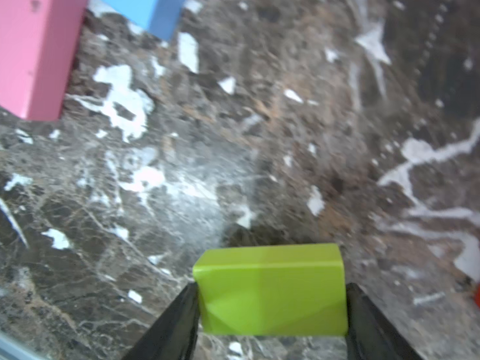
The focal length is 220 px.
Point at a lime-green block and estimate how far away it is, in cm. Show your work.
Location: (269, 291)
Endpoints: (199, 295), (345, 289)
Apparent size = √((345 − 199)² + (295 − 289)²) = 146 px
Actual size ≈ 5.8 cm
Distance = focal length × actual size ÷ apparent size = 220 × 5.8 ÷ 146 = 8.7 cm
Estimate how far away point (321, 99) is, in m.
0.093
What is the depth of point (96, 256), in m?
0.127
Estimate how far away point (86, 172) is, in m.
0.117
